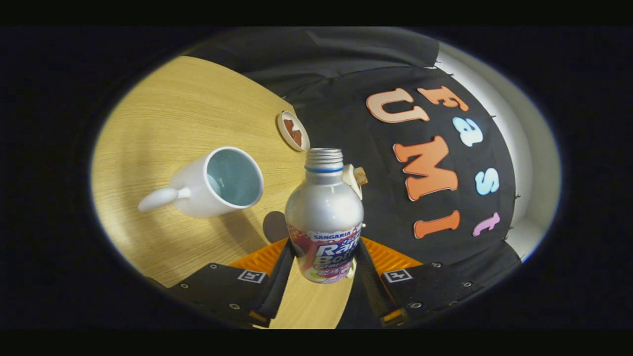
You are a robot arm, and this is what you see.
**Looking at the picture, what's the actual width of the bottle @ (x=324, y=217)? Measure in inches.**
Roughly 2.3 in.

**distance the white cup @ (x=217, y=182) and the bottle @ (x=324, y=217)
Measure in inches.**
Looks like 7.1 in.

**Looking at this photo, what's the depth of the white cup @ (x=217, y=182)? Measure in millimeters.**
It's 197 mm away.

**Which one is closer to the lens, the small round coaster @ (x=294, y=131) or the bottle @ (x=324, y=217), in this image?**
The bottle, it seems.

